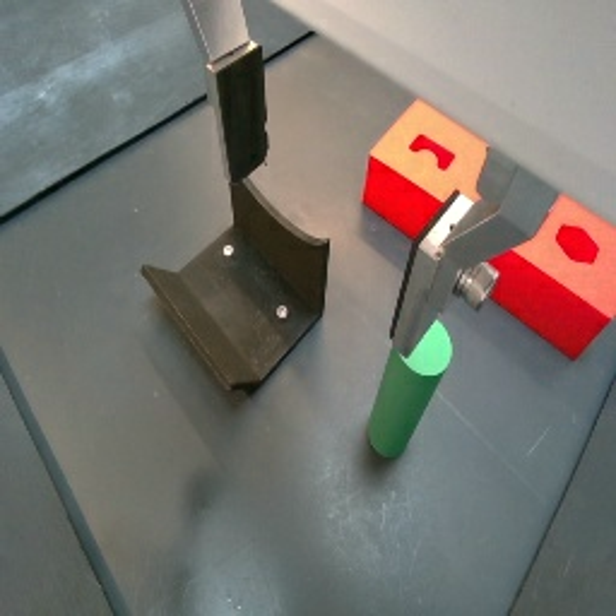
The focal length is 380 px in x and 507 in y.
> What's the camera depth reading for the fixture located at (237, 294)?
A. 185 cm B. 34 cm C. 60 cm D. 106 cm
B.
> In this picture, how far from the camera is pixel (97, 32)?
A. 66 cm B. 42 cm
B.
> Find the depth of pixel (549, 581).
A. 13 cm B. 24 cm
B.
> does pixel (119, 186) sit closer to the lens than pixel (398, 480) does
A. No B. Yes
A.
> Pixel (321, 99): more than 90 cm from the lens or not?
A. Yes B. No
B.
